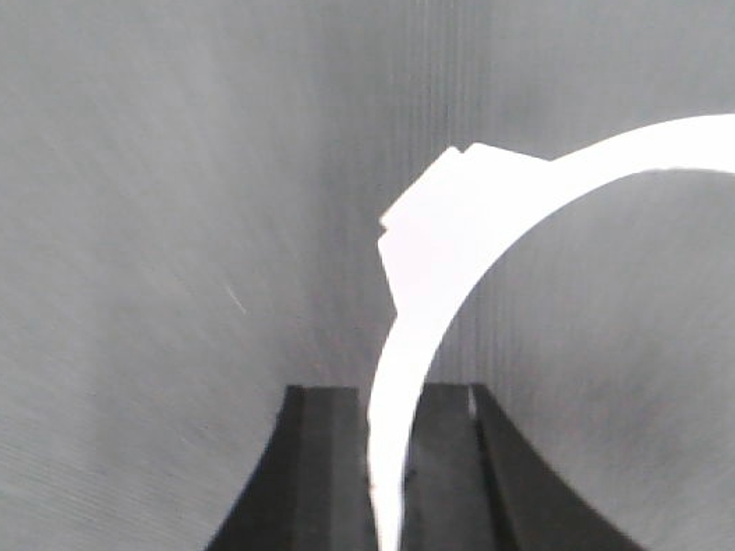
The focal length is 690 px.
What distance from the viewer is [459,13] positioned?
0.194 metres

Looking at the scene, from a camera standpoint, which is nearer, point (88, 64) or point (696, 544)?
point (696, 544)

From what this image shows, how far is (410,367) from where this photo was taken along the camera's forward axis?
0.351 feet

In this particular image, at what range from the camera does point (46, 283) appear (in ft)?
0.630

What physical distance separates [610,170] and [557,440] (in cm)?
8.4

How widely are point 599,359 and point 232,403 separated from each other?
0.319ft

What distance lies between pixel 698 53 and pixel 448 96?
70 millimetres

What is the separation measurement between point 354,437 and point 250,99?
122 millimetres

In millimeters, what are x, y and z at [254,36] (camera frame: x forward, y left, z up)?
(196, 32, 68)

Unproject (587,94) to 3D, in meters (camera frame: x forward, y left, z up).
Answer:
(0.190, -0.061, 0.050)

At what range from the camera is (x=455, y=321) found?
0.185 meters

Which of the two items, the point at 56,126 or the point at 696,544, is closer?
the point at 696,544

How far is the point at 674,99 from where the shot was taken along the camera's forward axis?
0.189 metres

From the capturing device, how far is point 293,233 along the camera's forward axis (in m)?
0.190

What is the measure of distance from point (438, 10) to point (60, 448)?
157 mm

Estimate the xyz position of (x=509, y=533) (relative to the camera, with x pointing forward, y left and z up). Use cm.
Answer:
(7.9, -1.6, -2.9)

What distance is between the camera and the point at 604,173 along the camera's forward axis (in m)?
0.122

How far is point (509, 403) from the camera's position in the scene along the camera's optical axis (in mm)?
183

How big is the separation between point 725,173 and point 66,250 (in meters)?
0.181

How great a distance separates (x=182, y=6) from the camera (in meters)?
0.198
